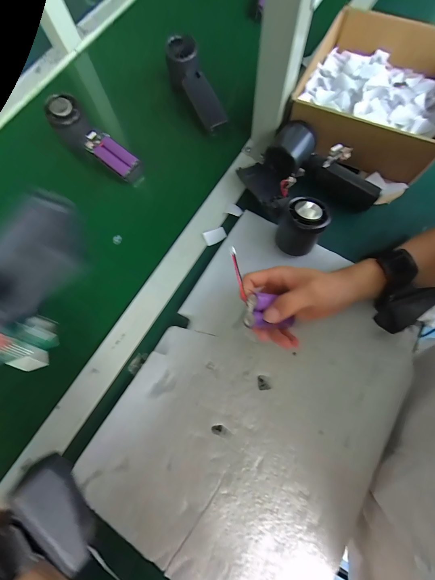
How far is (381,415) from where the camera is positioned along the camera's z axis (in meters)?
0.283

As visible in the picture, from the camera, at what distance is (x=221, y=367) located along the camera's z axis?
30.6 centimetres

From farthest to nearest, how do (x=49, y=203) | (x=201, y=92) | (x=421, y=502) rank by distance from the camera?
(x=49, y=203)
(x=201, y=92)
(x=421, y=502)

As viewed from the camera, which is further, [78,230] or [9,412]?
[78,230]

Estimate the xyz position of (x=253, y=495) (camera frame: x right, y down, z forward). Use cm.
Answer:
(3.8, 21.9, 26.7)

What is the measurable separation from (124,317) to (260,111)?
35.0 cm

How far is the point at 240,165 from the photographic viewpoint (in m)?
0.395

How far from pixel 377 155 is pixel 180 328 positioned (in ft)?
1.159

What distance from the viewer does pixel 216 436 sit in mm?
288

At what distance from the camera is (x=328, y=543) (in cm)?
25.4

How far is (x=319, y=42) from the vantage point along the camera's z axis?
0.404 metres

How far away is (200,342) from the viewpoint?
0.313 m

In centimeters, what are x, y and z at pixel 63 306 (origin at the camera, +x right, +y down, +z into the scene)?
(-36.1, 3.8, 58.8)

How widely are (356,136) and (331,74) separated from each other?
0.431ft

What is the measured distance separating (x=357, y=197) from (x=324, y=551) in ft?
1.343

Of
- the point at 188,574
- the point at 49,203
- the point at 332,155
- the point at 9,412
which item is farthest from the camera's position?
the point at 49,203

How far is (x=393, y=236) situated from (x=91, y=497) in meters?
0.504

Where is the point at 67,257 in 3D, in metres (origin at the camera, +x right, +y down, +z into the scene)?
(-0.350, -0.076, 0.584)

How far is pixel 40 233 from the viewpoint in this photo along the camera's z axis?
554mm

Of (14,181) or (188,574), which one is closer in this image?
(188,574)

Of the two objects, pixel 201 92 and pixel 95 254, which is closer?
pixel 201 92

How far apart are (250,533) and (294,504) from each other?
5.4 cm

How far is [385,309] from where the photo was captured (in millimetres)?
278
